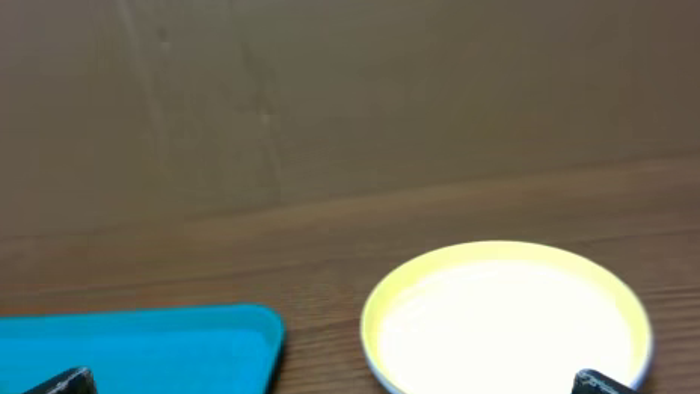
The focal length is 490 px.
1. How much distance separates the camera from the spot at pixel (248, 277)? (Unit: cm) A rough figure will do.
49
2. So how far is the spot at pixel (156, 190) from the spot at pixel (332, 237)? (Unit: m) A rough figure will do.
0.28
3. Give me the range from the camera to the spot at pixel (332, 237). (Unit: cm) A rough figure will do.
54
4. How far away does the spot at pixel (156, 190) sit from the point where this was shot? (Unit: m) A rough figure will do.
0.66
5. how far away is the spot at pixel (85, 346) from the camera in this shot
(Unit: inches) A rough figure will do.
17
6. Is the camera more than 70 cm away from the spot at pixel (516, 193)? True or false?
false
